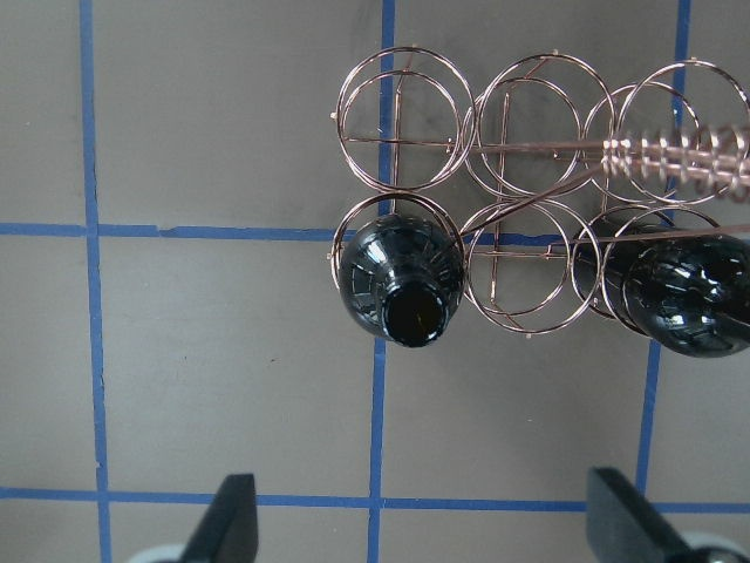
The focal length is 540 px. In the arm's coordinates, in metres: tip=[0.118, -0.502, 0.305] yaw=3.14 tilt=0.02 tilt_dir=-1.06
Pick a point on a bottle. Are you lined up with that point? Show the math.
Bottle: pixel (413, 278)
Where the gripper would land: (395, 321)
Offset right in the image ≈ 0.002 m
Offset up in the image ≈ 0.056 m
Image right, in the arm's axes = (cos(yaw), sin(yaw)) = (cos(3.14), sin(3.14)) = (-1.000, 0.002)
Image up, in the arm's axes = (-sin(yaw), cos(yaw)) = (-0.002, -1.000)
Move = offset right × image right + offset up × image up = 0.002 × (-1.000, 0.002) + 0.056 × (-0.002, -1.000) = (-0.002, -0.056) m
New position = tip + move = (0.118, -0.502) + (-0.002, -0.056) = (0.116, -0.558) m
Length of the move = √((-0.002)² + (-0.056)²) = 0.056 m
Lined up (within 0.02 m)? 0.056 ≥ 0.02, so no
